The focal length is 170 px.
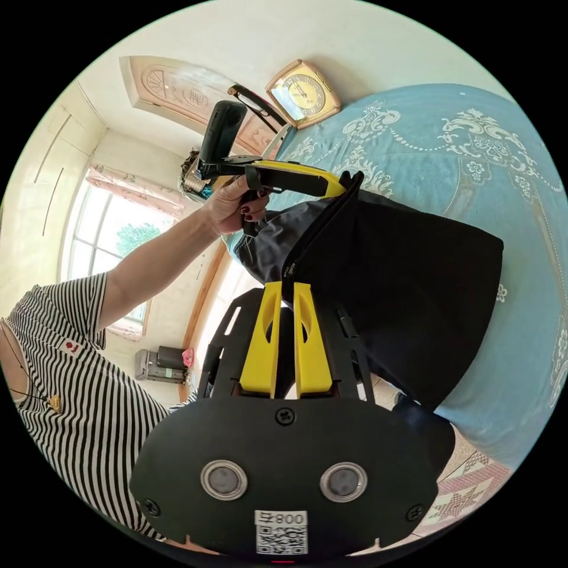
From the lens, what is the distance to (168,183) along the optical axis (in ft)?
7.77

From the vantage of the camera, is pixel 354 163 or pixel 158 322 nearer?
pixel 354 163

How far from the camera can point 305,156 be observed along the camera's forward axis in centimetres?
70.3

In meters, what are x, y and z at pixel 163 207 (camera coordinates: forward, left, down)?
(2.460, 2.283, -1.549)

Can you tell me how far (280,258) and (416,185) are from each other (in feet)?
1.43

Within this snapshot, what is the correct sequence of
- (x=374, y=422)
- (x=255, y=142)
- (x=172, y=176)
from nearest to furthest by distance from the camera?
(x=374, y=422)
(x=255, y=142)
(x=172, y=176)

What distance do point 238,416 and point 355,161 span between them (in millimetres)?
663

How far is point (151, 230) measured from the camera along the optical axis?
2643 mm

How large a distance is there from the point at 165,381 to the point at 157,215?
377.8 cm

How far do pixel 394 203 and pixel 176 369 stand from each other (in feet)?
15.03

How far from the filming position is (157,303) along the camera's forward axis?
3024mm

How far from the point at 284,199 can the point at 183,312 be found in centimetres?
366.7

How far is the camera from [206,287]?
3442 millimetres

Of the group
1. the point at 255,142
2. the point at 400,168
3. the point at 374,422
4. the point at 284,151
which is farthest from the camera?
the point at 255,142

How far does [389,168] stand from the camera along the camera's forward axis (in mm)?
325

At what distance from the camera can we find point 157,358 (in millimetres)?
3096

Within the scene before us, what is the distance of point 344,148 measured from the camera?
0.49 metres

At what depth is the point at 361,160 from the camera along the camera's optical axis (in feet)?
1.34

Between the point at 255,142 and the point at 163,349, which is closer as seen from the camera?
the point at 255,142

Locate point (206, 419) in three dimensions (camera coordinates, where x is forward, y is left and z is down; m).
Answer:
(0.041, 0.025, 0.043)

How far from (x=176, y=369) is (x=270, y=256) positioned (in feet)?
13.75

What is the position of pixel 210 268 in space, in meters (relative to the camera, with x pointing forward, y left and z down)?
(3.335, 1.536, -0.429)
